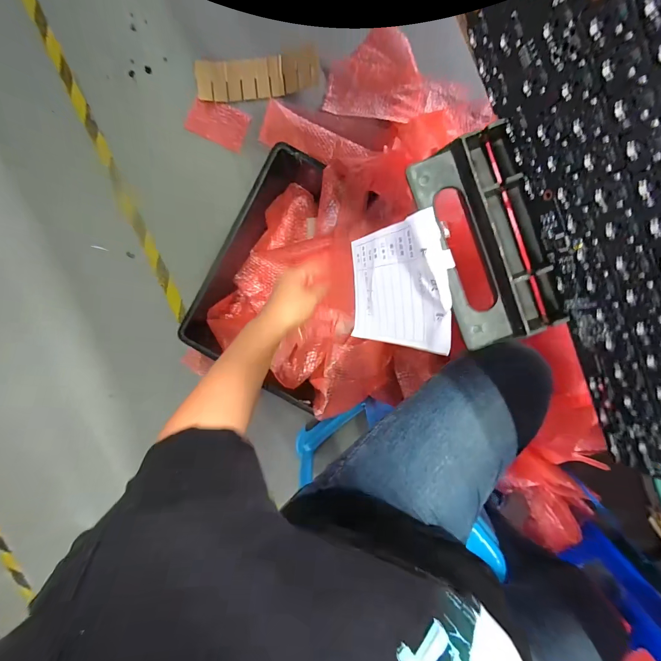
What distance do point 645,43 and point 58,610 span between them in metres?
0.370

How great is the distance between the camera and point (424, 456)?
40.6cm

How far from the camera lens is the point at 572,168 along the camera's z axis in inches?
6.72

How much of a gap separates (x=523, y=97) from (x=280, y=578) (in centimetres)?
33.3

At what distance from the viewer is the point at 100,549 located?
0.597 ft

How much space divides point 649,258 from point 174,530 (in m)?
0.314

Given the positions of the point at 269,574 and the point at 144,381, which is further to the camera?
the point at 144,381

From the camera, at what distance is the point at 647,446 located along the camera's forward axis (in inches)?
7.39

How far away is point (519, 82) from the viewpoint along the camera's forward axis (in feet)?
0.593

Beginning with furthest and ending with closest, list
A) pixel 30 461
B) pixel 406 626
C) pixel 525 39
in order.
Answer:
1. pixel 30 461
2. pixel 406 626
3. pixel 525 39

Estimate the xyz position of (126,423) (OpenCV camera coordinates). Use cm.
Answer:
(-95.8, 43.4, 144.7)

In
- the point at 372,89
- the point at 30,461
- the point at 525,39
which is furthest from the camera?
the point at 30,461

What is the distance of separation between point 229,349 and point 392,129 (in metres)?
0.827

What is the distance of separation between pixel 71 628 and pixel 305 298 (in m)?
0.364

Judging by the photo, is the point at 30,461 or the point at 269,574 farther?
the point at 30,461

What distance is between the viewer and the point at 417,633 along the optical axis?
0.194m

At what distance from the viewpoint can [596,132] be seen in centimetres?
15.4

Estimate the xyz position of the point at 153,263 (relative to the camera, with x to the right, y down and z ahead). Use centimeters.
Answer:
(-56.4, -21.4, 98.0)

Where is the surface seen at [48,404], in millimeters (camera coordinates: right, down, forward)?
(-1171, 309, 1282)

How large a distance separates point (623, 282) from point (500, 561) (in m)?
0.571

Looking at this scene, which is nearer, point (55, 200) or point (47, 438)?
point (55, 200)

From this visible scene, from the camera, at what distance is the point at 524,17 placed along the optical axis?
0.165m

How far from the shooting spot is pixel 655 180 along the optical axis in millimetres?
140
